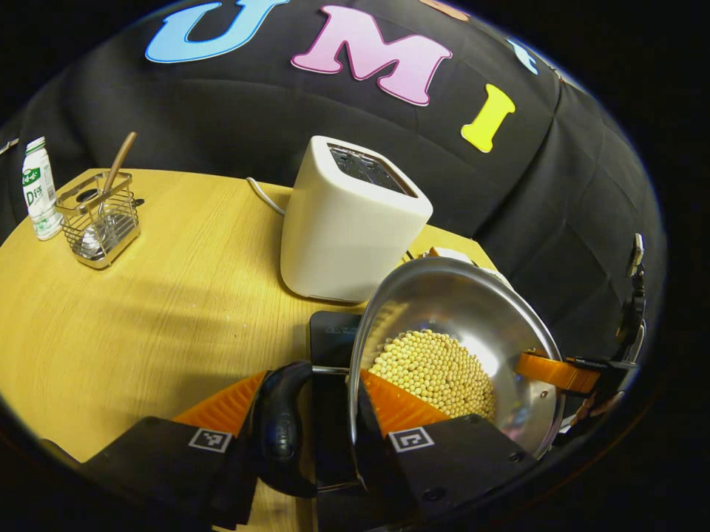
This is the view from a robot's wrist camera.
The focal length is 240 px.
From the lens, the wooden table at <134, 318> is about 158mm away.
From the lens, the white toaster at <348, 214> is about 195mm away.
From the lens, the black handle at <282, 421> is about 80mm away.
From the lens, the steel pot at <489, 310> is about 239mm away.
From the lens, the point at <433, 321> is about 238mm away.
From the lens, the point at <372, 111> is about 465mm away.
